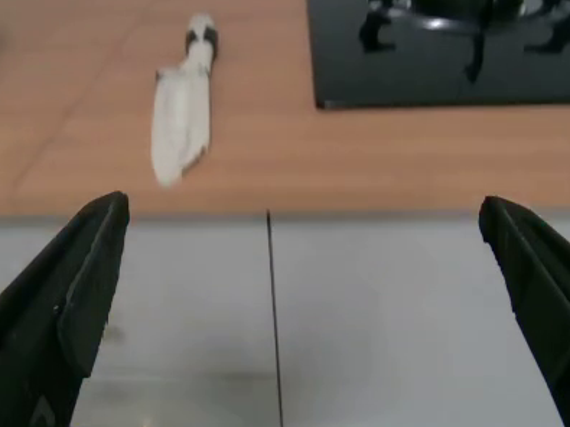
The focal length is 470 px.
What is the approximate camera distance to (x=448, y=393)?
47.8 centimetres

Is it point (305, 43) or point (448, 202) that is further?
point (305, 43)

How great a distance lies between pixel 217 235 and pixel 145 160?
2.57 inches

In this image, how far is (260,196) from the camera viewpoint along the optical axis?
27.0 cm

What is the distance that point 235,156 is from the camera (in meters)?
0.298

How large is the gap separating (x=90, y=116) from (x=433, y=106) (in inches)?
9.67

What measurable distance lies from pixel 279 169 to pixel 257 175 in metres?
0.014

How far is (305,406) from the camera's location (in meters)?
0.496

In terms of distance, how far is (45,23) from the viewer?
0.492 meters

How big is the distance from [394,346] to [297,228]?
0.176 meters

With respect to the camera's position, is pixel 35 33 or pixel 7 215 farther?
pixel 35 33

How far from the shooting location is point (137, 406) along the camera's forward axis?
19.30 inches

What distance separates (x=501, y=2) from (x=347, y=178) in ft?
0.994

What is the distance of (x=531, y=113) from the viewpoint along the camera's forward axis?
1.060 feet

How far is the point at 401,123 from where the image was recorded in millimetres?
319

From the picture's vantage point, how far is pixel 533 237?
0.347 feet

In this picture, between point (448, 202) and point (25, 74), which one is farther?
point (25, 74)

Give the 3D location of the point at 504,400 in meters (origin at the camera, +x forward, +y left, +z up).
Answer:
(0.496, -0.230, -0.196)

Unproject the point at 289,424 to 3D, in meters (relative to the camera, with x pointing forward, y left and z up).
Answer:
(0.533, -0.005, -0.240)

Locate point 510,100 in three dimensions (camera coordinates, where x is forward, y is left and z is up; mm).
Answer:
(332, -156, 79)

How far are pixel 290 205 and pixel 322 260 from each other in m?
0.062
